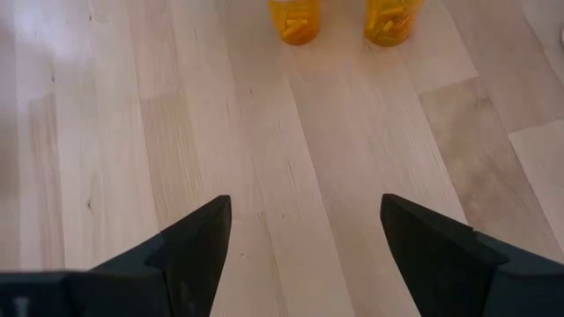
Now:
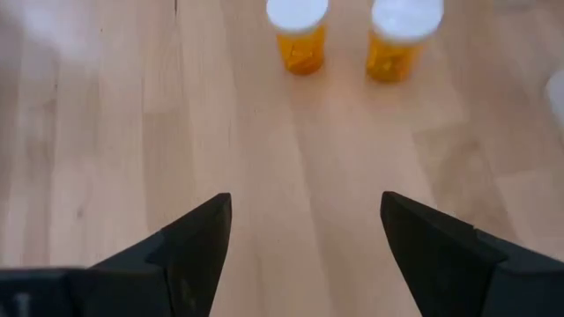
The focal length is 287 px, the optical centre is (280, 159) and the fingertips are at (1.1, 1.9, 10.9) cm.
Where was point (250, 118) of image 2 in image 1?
[249, 96]
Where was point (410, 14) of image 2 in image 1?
out of view
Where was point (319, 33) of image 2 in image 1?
out of view
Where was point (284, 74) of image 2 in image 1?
[280, 45]
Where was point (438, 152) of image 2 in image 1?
[446, 112]
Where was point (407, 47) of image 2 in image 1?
[406, 3]
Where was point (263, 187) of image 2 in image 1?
[269, 170]
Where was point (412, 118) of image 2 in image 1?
[417, 79]
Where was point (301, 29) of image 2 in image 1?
out of view
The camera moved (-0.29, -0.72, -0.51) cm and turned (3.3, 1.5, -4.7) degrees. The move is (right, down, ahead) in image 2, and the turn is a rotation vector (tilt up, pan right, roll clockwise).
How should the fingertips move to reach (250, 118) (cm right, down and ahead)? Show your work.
Match in image 1: (249, 96)
Lens distortion: small
Corrected for the turn = (249, 96) rotated by (-3.3, -1.5, 4.7) degrees = (246, 110)
Shift in y = 110 - 118 = -8 px, too small to triangulate
Estimated depth: about 25.4 cm
Right of the camera = (x - centre x) * depth / focal length = (250 - 280) * 25.4 / 287 = -2.7 cm
Down from the camera = (y - centre y) * depth / focal length = (118 - 159) * 25.4 / 287 = -3.6 cm
Offset = (right, down, depth) - fingertips = (-2.7, -3.6, 25.4) - (1.1, 1.9, 10.9) = (-3.8, -5.5, 14.5) cm
Would closing now pinch that exact spot? no
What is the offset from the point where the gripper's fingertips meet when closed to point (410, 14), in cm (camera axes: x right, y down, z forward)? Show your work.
Match in image 1: out of view, so can't triangulate
Estimated depth: about 19.1 cm
Right of the camera: about 8.8 cm
Down from the camera: about -9.8 cm
Offset = (right, down, depth) - fingertips = (8.8, -9.8, 19.1) - (1.1, 1.9, 10.9) = (7.7, -11.7, 8.2) cm
Would closing now pinch that exact spot? no
